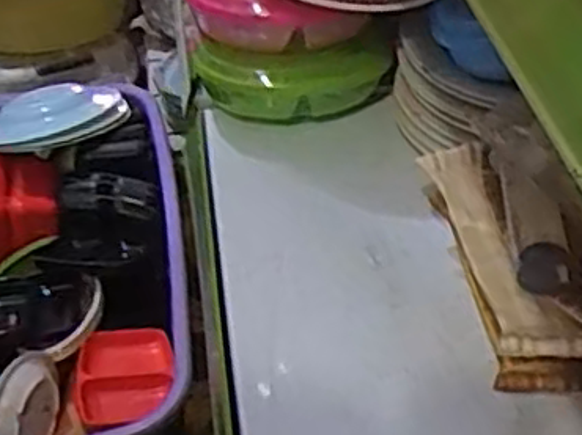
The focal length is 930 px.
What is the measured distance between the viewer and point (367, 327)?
2.051 ft

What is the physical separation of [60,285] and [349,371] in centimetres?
31.5

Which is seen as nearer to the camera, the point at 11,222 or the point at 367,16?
the point at 367,16

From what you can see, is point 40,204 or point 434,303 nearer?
point 434,303

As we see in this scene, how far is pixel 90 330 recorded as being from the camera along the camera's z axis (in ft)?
2.580

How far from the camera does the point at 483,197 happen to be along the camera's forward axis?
2.013 ft

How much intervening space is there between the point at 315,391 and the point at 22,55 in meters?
0.747

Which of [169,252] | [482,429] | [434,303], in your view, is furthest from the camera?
[169,252]

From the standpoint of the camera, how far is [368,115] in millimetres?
806

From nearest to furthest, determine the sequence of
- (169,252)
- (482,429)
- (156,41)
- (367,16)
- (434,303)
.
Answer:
1. (482,429)
2. (434,303)
3. (367,16)
4. (169,252)
5. (156,41)

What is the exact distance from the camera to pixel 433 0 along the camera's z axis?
697 millimetres

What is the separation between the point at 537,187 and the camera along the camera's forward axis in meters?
0.555

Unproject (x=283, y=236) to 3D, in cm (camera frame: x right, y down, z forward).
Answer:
(-0.5, 1.4, 69.5)

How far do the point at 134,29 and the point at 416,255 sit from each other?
2.018ft

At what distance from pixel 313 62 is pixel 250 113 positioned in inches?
2.73

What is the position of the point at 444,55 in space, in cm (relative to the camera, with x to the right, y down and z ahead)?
(11.4, -12.0, 69.3)

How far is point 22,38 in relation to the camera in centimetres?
114.9

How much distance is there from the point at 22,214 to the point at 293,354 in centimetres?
35.9

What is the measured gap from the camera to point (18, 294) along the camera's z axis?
31.02 inches

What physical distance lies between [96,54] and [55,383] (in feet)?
1.763

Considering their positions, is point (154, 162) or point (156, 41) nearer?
point (154, 162)

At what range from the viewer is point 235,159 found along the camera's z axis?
780 mm

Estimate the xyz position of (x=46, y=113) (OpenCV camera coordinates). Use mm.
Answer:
(-229, -97, 867)
